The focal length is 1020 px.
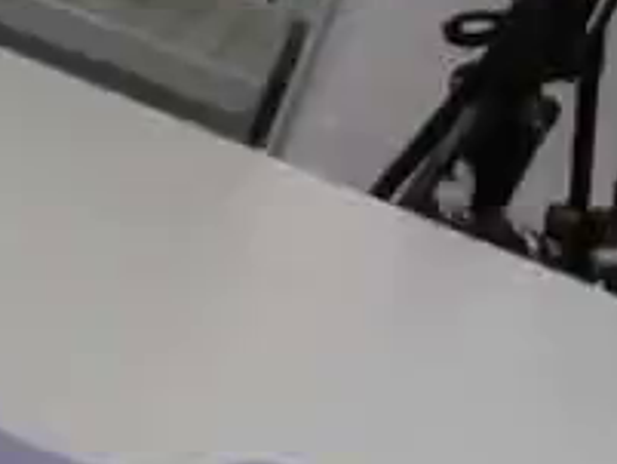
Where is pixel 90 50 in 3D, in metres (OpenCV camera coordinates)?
(-0.224, -0.184, 1.043)

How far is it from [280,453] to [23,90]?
0.33 meters

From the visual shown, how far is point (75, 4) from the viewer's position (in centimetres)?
108.4

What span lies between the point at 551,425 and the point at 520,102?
0.60 m

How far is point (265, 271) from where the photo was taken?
1.695 feet

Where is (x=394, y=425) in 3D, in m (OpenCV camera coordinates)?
(0.035, 0.081, 0.433)

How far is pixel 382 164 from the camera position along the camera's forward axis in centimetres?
143.8

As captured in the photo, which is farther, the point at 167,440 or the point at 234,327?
the point at 234,327

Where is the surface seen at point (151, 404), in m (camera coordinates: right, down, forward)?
(-0.059, 0.064, 0.373)

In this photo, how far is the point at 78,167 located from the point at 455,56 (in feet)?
2.99

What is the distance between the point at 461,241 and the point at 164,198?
0.690 ft

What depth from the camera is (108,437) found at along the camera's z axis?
1.134 ft

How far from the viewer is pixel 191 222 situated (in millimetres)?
532

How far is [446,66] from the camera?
1389 mm

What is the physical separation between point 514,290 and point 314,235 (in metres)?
0.13

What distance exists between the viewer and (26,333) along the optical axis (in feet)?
1.25

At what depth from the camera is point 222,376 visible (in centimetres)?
41.2

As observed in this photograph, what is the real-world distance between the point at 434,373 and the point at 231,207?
15.4 centimetres

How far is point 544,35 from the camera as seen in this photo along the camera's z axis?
107.5 centimetres
